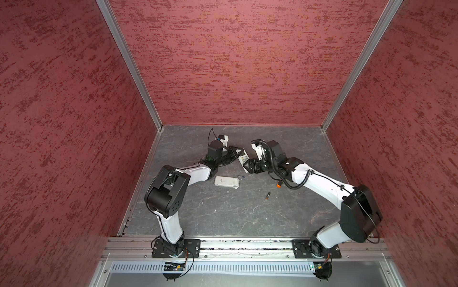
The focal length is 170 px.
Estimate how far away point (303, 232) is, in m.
0.802
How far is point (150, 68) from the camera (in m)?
0.951
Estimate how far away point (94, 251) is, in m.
0.702
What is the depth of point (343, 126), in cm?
107.8
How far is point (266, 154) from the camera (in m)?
0.694
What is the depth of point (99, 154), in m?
0.715
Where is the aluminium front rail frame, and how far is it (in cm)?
(112, 248), 77.2 cm
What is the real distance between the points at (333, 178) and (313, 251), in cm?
40.2
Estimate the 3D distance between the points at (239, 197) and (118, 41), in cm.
96.3
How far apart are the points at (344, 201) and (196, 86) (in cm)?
91.3
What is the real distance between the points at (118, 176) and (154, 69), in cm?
58.8
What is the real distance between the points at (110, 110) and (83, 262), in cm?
60.9
